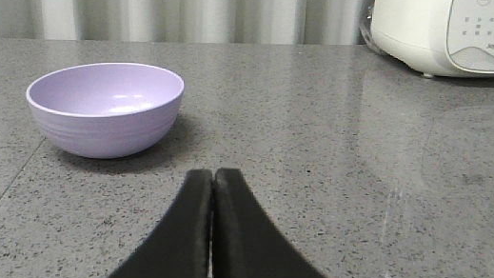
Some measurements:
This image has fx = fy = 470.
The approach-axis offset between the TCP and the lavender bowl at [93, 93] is 331mm.
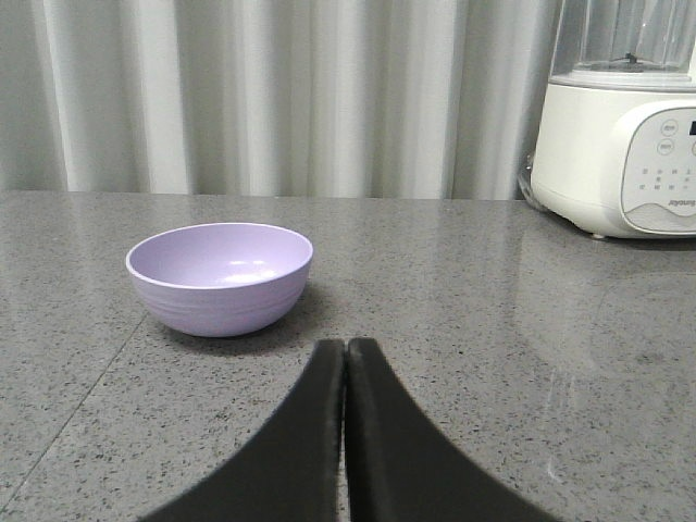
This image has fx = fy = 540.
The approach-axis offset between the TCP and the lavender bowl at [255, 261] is 321mm.
